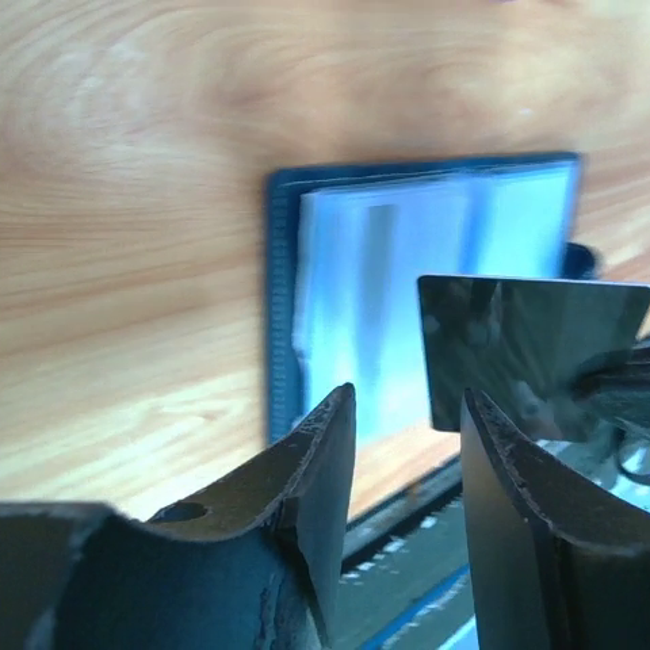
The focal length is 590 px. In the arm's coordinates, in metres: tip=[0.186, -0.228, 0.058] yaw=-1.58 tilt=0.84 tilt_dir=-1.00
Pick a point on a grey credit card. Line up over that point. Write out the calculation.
Grey credit card: at (515, 332)
Going straight down, the gripper lands at: (298, 331)
Offset right in the image ≈ 0.029 m
Offset up in the image ≈ 0.013 m
Image right, in the arm's axes = (cos(yaw), sin(yaw)) = (cos(-1.58), sin(-1.58)) = (-0.009, -1.000)
Image up, in the arm's axes = (-sin(yaw), cos(yaw)) = (1.000, -0.009)
Move = offset right × image right + offset up × image up = 0.029 × (-0.009, -1.000) + 0.013 × (1.000, -0.009) = (0.013, -0.029) m
Goal = tip + move = (0.186, -0.228) + (0.013, -0.029) = (0.199, -0.257) m
Distance to move = √(0.013² + (-0.029)²) = 0.032 m
Lined up already (within 0.02 m)? 0.032 ≥ 0.02, so no
